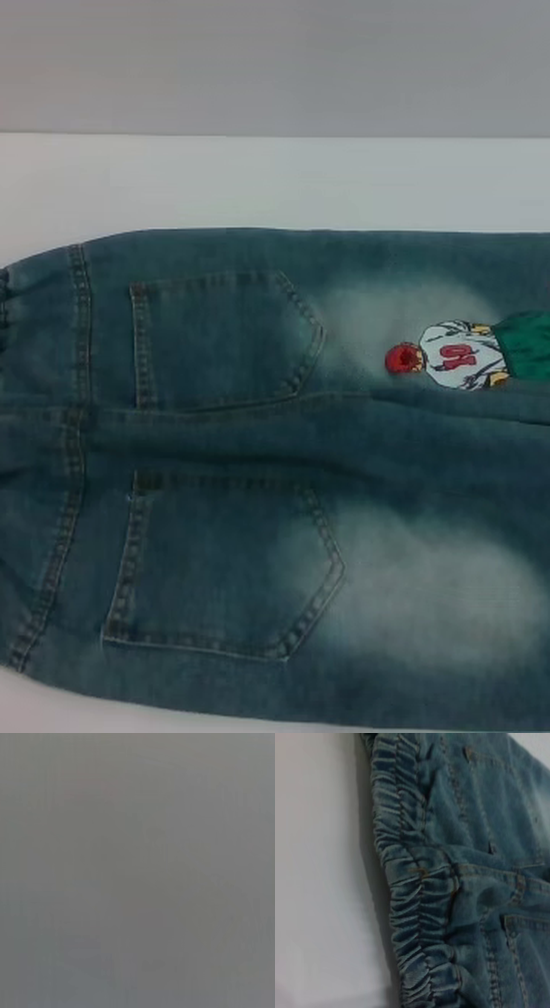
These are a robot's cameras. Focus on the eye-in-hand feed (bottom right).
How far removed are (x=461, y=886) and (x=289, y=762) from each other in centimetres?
15.3

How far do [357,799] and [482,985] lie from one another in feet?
0.586

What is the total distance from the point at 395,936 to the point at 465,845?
0.386 ft

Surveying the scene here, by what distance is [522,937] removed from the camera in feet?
1.176

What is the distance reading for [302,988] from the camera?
195 mm

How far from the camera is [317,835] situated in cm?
22.9

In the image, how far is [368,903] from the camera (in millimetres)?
245

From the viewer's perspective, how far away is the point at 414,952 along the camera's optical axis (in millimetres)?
243

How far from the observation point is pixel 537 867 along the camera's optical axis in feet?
1.419

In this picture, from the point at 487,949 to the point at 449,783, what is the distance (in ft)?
0.510

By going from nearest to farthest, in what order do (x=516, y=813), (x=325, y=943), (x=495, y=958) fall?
1. (x=325, y=943)
2. (x=495, y=958)
3. (x=516, y=813)

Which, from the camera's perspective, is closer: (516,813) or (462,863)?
(462,863)

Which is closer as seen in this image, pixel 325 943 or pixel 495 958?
pixel 325 943

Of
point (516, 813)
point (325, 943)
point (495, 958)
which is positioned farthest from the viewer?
point (516, 813)

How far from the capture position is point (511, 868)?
33.1cm

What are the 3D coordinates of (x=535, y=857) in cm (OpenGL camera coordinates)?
(14.9, 1.6, -43.8)

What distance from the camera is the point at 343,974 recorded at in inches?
8.51

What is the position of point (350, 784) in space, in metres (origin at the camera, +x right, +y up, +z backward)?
(-0.047, 0.065, -0.264)

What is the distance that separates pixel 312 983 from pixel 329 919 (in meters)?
0.040

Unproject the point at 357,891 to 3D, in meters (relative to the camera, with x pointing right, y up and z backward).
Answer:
(-0.038, -0.015, -0.241)

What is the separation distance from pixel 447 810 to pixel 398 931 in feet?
0.394

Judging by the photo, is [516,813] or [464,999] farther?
[516,813]

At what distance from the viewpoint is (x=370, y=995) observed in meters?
0.227
